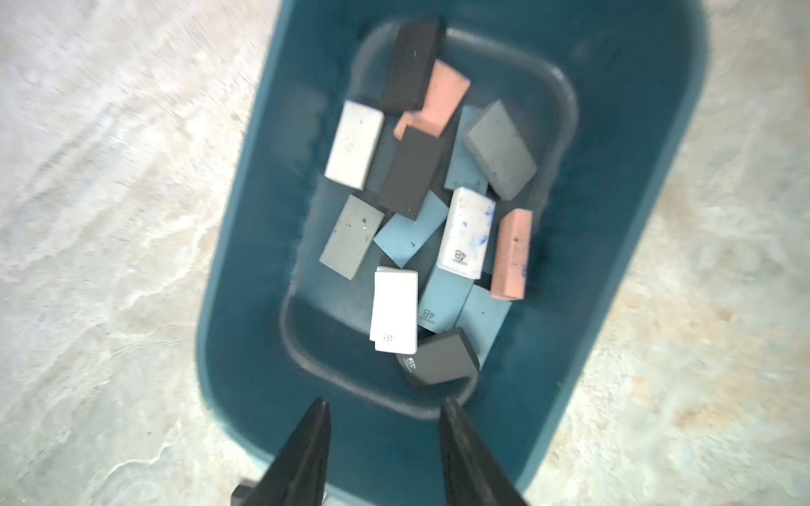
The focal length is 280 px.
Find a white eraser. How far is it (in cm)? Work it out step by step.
Location: (393, 311)
Edges: (392, 352), (399, 269)
Size in the image = √((399 - 392)² + (352 - 269)²) = 83 px
Actual size ≈ 4.6 cm
Distance = focal length · actual size / size in the image = 280 · 4.6 / 83 = 15.5 cm
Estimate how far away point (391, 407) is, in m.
0.187
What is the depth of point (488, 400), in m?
0.161
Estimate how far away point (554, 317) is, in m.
0.133
